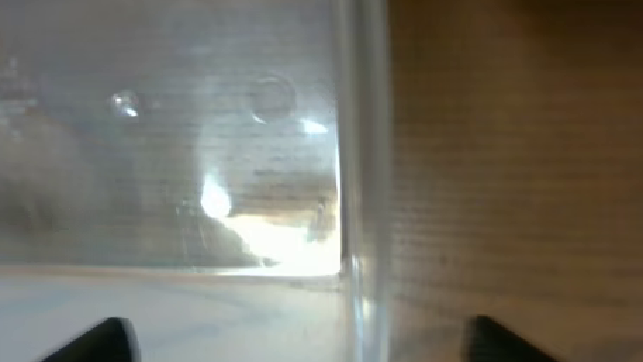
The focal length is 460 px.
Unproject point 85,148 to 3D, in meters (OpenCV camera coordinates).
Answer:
(-0.103, -0.014, 0.192)

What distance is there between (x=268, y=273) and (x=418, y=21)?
0.401ft

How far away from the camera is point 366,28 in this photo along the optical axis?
0.534 feet

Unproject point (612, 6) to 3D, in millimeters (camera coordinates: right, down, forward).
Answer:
(93, -56, 153)

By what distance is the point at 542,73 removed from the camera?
0.534ft

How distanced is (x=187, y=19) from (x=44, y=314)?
6.98 inches

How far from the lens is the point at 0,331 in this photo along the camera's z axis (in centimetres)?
24.2

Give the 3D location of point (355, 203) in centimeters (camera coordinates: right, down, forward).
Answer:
(1.4, 0.9, 18.9)

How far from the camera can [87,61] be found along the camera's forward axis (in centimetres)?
17.8

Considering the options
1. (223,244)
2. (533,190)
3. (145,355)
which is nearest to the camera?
(533,190)

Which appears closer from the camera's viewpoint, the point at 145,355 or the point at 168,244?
the point at 168,244

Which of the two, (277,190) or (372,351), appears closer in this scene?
(277,190)

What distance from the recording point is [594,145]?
170mm

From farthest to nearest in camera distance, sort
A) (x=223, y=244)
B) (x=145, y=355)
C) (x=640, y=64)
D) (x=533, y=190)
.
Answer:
(x=145, y=355)
(x=223, y=244)
(x=533, y=190)
(x=640, y=64)

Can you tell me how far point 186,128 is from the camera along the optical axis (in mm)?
184

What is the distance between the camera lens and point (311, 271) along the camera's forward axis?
20.4cm

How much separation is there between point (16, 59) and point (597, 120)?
0.226m

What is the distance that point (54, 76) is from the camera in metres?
0.182

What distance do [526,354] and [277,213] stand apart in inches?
5.14

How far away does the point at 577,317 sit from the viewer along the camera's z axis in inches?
7.79

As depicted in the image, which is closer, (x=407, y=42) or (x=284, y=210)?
(x=407, y=42)

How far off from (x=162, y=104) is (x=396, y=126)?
0.305ft

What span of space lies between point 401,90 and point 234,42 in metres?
0.064
